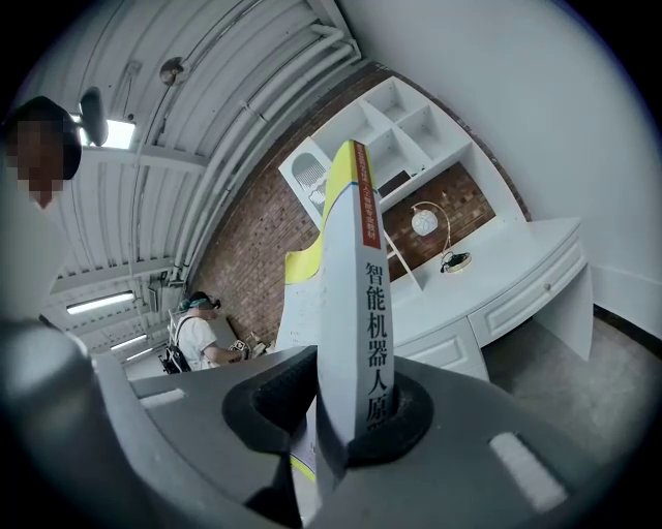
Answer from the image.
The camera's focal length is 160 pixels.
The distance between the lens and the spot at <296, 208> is 1353 millimetres.
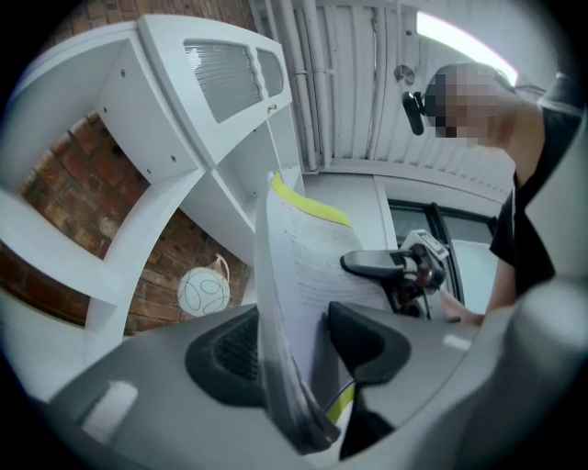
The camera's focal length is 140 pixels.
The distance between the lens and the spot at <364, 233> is 1270 millimetres.
